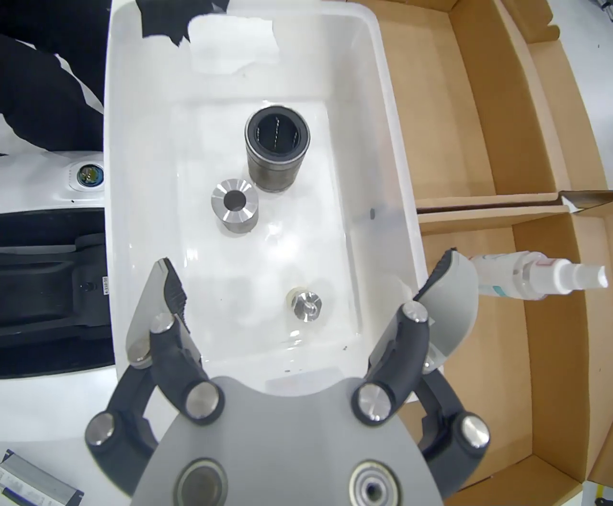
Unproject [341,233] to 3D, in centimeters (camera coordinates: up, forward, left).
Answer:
(0.8, 24.9, -4.5)

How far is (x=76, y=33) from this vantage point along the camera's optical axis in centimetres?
37.2

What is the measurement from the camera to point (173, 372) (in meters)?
0.07

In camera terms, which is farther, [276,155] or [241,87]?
[241,87]

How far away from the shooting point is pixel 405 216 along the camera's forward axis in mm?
159

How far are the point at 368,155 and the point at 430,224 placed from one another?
0.270 ft

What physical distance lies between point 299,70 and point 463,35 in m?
0.27

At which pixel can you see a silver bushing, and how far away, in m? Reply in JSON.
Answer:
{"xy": [234, 206], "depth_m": 0.192}

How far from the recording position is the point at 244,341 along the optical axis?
223mm

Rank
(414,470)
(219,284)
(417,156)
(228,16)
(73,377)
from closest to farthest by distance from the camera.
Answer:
(414,470) < (228,16) < (219,284) < (417,156) < (73,377)

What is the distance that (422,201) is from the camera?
0.20 meters

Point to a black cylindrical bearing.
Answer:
(277,147)

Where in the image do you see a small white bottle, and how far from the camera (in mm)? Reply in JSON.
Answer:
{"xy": [530, 277], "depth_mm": 163}

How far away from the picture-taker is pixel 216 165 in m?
0.24

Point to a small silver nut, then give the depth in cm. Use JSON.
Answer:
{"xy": [307, 304], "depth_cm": 18.8}

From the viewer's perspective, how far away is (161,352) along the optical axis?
7.2cm

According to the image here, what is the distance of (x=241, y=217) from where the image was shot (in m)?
0.19

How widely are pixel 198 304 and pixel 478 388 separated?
331 mm

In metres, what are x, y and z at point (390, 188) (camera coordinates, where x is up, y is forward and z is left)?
(0.040, 0.173, -0.069)

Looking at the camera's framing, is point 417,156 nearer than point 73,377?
Yes

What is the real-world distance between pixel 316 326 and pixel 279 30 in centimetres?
26.7
